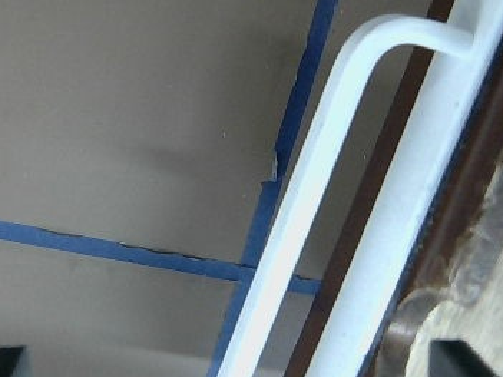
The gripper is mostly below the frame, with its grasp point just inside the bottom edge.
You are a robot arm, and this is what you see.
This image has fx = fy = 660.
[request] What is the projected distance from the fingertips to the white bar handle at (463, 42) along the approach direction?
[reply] The white bar handle at (463, 42) is 25 mm ahead.
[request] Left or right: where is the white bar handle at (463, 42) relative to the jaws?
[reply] right
